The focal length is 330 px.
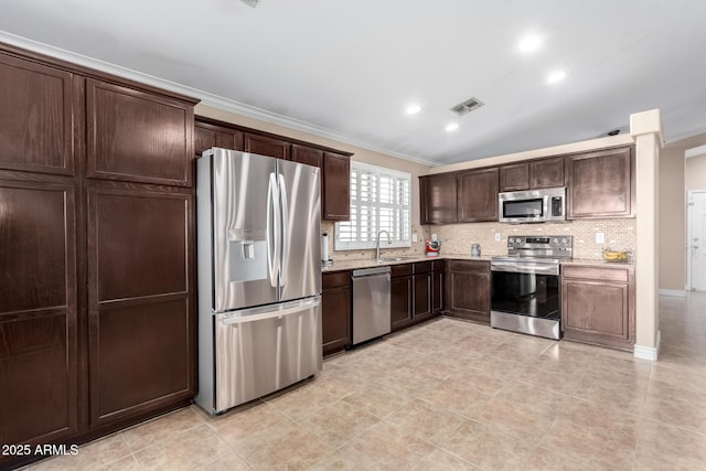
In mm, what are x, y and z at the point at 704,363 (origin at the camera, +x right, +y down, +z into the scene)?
(3496, 1273, 3285)

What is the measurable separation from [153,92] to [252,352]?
2.00 meters

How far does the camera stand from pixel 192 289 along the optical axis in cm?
247

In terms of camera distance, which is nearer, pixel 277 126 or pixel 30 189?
pixel 30 189

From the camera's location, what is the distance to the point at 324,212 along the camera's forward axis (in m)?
3.93

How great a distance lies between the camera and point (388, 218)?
535 cm

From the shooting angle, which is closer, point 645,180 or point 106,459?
point 106,459

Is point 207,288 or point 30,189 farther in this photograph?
point 207,288

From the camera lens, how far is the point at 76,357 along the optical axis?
1991 millimetres

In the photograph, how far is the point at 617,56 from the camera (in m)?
3.36

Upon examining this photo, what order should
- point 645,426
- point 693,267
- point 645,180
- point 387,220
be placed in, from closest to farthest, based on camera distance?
1. point 645,426
2. point 645,180
3. point 387,220
4. point 693,267

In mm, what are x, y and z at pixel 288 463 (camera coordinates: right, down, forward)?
(-368, 1304, 1885)

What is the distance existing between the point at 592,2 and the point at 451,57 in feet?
3.71

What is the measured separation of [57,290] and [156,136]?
114 cm

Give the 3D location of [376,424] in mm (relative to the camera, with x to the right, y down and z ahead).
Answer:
(163, 1300, 2275)

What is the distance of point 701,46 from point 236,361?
5.20 meters

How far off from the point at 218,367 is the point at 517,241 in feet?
14.6

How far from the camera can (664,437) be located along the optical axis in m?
2.09

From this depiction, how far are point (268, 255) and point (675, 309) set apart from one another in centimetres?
693

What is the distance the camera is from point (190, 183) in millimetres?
2467

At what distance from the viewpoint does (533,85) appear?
3803 mm

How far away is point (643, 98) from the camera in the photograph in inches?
165

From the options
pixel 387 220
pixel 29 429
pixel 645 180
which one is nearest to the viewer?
pixel 29 429
